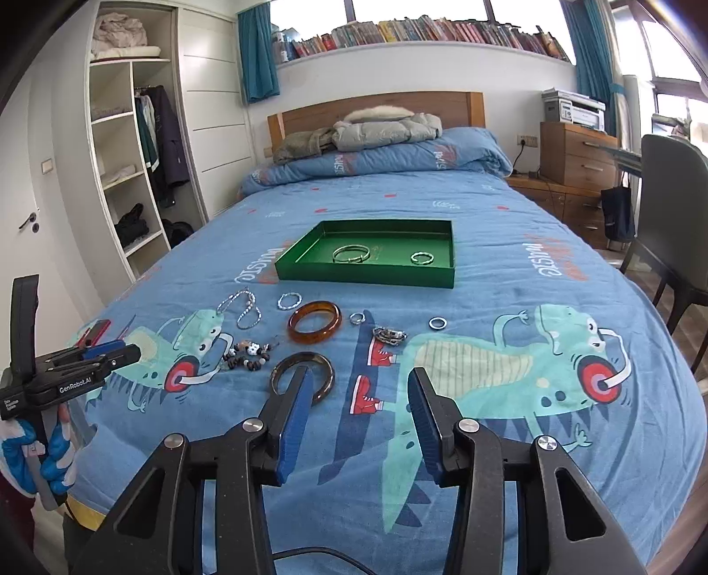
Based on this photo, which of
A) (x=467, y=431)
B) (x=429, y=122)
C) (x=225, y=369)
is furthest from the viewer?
(x=429, y=122)

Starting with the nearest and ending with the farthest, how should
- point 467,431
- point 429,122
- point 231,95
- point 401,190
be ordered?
point 467,431 < point 401,190 < point 429,122 < point 231,95

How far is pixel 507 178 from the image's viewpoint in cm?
136.1

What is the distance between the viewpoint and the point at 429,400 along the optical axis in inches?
3.52

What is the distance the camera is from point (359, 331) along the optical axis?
13.48 inches

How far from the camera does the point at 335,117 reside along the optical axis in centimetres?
161.2

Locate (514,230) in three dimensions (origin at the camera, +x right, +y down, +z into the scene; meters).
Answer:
(0.365, -0.169, 0.558)

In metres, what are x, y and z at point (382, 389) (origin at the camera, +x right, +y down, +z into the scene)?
(0.022, 0.091, 0.271)

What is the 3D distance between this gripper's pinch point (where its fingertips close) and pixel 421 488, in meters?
0.143

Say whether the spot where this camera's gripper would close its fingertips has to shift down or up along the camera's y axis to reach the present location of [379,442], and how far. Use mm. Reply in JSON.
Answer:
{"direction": "down", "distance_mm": 91}

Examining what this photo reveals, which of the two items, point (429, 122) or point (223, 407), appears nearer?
point (223, 407)

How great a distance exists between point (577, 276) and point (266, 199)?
124.5cm

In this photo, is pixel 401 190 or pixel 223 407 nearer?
pixel 223 407

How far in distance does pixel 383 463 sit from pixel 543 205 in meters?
1.773

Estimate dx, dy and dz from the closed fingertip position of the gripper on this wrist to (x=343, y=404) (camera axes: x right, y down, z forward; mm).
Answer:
(-18, 66, 132)

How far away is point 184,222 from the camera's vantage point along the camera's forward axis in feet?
5.033

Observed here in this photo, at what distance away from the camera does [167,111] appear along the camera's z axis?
39.77 inches

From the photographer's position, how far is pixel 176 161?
3.904 ft

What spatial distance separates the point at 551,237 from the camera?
51.3 cm

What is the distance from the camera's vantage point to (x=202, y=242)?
816 mm

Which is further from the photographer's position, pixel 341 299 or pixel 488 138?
pixel 488 138

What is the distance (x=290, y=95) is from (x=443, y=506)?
2314 mm

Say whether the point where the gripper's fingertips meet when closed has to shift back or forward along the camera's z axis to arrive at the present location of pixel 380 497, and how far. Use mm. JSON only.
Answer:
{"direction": "forward", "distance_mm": 57}

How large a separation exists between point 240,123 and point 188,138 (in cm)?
62.3

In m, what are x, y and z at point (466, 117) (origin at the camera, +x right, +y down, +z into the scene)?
(0.718, -1.247, 1.440)

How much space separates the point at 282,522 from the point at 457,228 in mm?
632

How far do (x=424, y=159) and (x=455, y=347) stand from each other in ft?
4.226
